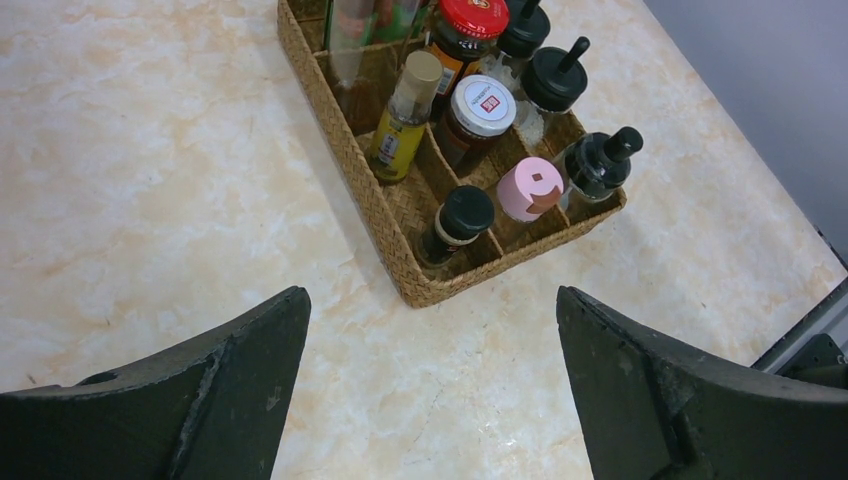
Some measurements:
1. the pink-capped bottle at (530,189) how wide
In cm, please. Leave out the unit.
5.8
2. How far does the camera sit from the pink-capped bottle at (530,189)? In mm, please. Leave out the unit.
360
